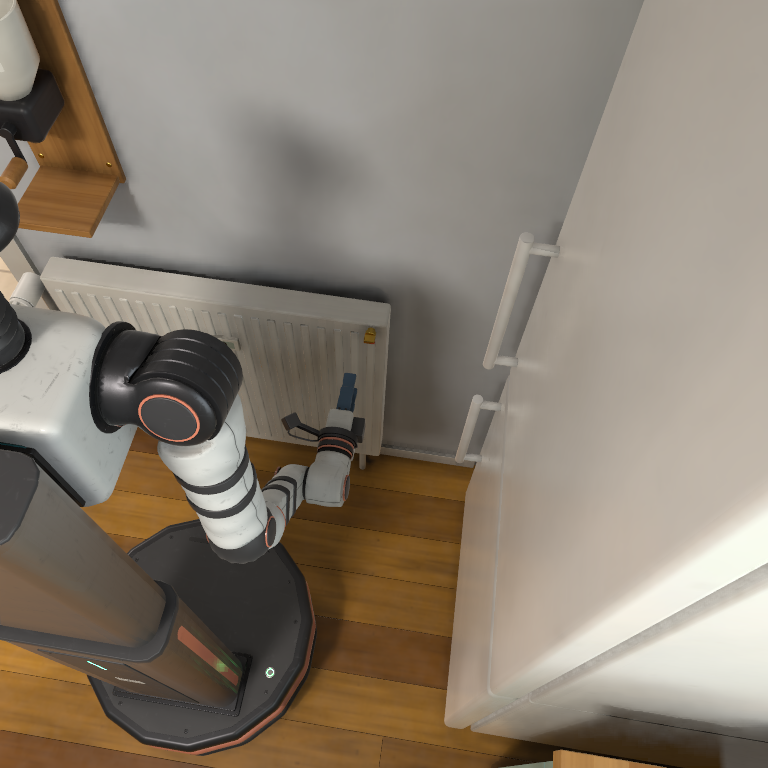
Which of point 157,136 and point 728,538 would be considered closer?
point 728,538

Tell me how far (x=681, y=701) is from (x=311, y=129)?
3.092 ft

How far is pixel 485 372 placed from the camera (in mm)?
1549

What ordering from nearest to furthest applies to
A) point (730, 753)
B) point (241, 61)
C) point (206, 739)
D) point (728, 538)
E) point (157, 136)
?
point (728, 538) → point (241, 61) → point (157, 136) → point (730, 753) → point (206, 739)

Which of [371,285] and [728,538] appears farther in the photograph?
[371,285]

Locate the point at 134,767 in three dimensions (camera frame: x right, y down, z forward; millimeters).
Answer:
(-577, 887, 1560)

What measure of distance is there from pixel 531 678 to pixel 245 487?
17.12 inches

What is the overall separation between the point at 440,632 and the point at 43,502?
4.476 feet

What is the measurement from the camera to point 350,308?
1322 millimetres

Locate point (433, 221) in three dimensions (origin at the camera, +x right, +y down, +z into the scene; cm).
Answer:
(8.6, -28.2, 116.9)

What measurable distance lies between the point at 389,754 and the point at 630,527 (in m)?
1.335

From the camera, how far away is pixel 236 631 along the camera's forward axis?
149.0cm

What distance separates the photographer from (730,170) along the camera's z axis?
423mm

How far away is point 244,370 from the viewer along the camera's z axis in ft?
5.010

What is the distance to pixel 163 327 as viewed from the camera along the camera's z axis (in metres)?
1.416

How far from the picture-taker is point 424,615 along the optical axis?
5.756 feet

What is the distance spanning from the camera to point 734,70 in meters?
0.440

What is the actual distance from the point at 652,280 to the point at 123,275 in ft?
3.602

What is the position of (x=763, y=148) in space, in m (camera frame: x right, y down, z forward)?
(0.215, -0.134, 0.383)

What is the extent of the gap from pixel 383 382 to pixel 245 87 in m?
0.687

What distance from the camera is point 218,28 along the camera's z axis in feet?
3.022

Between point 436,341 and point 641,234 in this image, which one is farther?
point 436,341

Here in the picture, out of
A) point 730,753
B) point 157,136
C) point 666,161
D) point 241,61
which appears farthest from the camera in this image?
point 730,753
